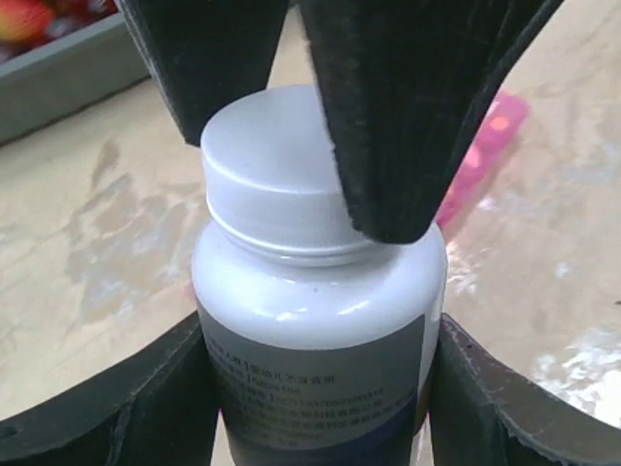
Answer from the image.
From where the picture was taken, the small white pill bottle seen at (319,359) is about 3.8in away.
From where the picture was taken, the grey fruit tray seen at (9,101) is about 13.0in away.
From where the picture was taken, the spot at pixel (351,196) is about 3.0in away.
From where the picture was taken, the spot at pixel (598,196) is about 12.1in away.
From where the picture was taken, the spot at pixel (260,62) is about 4.1in away.
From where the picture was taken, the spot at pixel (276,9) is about 4.0in away.
